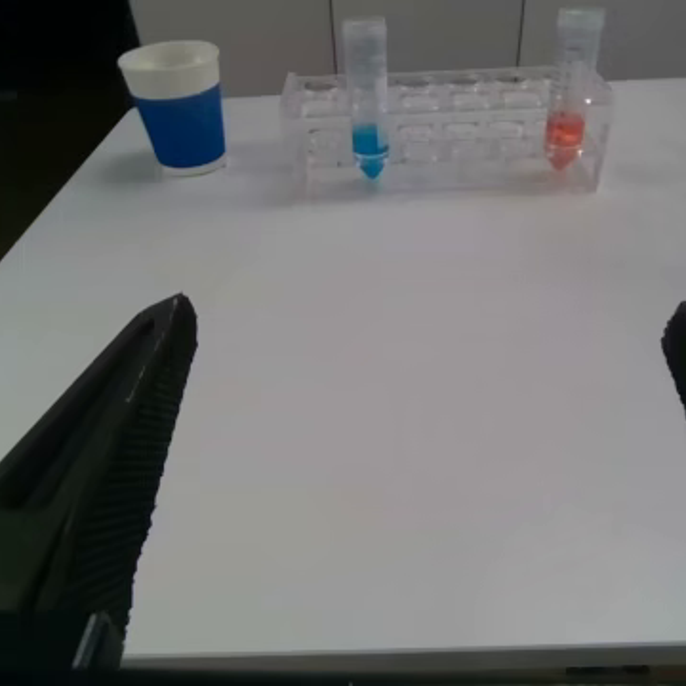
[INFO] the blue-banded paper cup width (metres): 0.06
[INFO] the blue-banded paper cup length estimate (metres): 0.11
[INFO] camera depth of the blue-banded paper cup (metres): 0.46
